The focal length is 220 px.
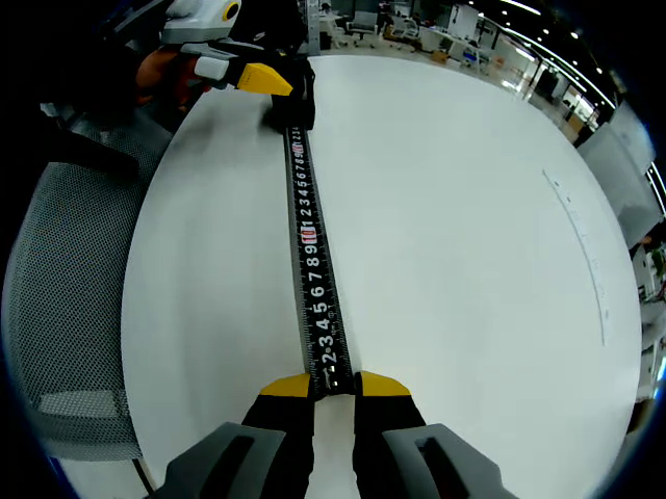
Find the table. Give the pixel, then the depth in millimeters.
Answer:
[447, 208], 172 millimeters

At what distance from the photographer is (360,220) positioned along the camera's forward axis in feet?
0.539

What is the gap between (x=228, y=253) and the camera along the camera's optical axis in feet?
0.504

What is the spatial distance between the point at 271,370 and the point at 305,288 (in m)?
0.060

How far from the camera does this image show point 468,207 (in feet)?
0.571

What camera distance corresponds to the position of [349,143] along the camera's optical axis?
19.7cm

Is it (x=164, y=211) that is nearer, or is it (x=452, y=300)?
(x=452, y=300)

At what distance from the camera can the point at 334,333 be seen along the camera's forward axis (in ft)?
0.375

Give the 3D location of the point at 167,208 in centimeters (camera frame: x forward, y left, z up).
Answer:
(17.1, 17.3, 5.9)

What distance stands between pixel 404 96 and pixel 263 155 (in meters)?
0.235

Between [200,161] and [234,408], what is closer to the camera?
[234,408]

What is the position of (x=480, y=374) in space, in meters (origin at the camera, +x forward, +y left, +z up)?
(0.124, -0.107, -0.081)

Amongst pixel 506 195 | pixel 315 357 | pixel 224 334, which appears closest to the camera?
pixel 315 357

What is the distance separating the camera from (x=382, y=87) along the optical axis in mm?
256

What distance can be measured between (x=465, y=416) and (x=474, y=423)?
0.013 m

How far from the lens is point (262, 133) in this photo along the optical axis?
8.14 inches

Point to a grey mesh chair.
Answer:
(62, 313)

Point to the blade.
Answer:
(309,261)

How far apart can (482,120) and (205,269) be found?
0.433 metres

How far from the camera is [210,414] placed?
0.111 meters
